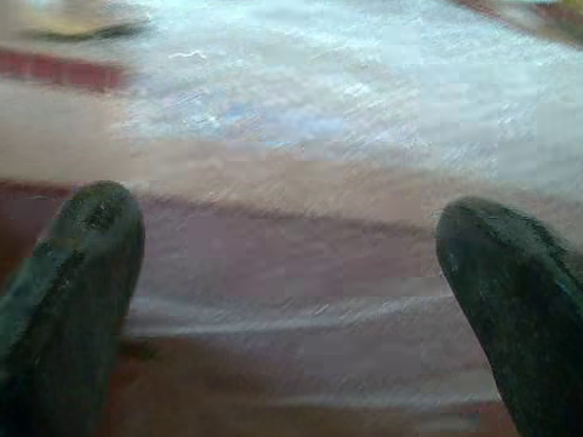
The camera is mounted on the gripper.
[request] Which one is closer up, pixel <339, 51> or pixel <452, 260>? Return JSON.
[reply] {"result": "pixel <452, 260>"}
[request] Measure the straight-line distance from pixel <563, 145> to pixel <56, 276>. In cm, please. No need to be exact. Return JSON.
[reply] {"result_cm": 33}
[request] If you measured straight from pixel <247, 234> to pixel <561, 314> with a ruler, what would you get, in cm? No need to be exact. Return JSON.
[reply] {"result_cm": 27}
